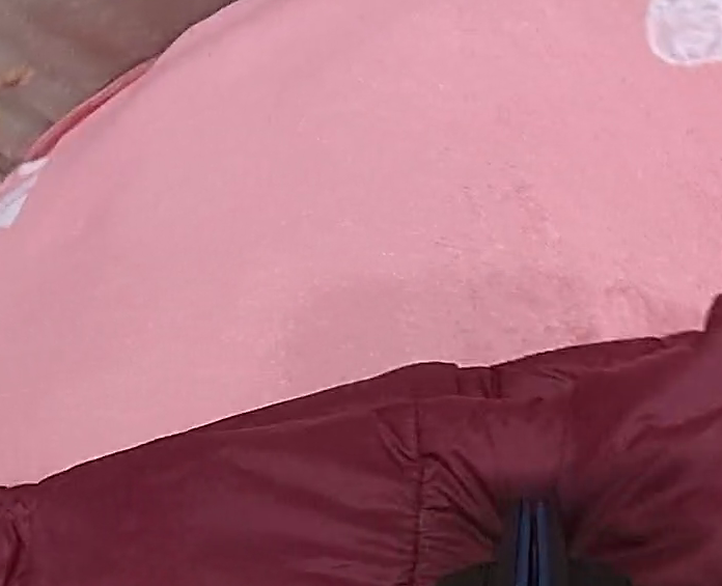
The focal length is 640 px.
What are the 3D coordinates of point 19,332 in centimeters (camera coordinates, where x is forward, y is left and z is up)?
(36.5, 22.1, -1.9)

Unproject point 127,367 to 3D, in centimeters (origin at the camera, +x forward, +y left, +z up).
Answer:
(27.0, 10.5, -3.0)

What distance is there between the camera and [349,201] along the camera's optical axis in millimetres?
252

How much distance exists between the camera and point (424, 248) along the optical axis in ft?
0.70

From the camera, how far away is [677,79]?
0.685ft

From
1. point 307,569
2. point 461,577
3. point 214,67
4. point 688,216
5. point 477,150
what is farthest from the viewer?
point 214,67

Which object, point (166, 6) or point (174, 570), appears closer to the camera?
point (174, 570)

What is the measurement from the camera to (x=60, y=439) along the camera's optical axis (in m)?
0.27

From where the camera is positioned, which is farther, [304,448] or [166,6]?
[166,6]

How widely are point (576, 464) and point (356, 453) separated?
0.162 ft

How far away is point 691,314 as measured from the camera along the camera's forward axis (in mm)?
147

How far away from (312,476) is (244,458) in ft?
0.07

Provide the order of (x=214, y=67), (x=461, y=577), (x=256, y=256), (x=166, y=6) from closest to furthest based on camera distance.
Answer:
(x=461, y=577), (x=256, y=256), (x=214, y=67), (x=166, y=6)

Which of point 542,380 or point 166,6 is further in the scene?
point 166,6

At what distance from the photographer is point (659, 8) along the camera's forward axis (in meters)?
0.25

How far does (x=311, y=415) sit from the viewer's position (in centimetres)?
15.3

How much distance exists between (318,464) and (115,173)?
333 mm

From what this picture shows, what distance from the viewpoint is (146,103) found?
0.44 metres

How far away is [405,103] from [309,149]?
48mm

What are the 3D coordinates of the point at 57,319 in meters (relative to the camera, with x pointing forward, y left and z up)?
(0.340, 0.178, -0.011)

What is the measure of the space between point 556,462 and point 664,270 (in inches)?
2.87

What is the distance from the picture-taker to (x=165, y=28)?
501 millimetres

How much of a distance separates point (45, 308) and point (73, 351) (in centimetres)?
7.4
